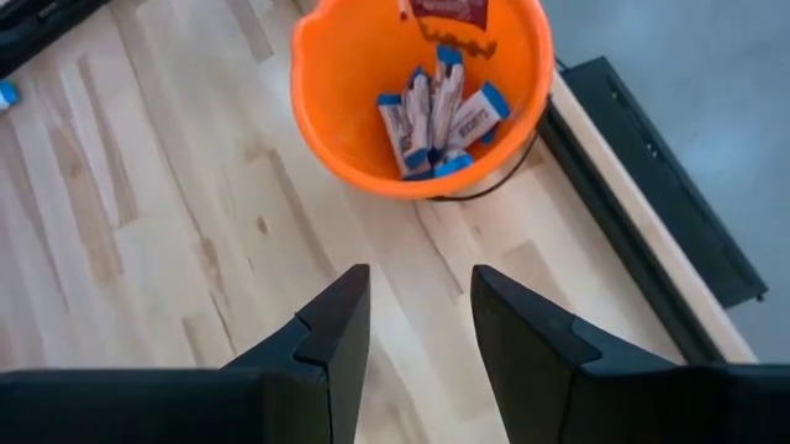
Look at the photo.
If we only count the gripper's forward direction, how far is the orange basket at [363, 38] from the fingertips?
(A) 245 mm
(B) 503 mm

(A)

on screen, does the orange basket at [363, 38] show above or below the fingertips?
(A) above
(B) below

(A)

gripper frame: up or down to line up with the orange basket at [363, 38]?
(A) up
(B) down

(A)

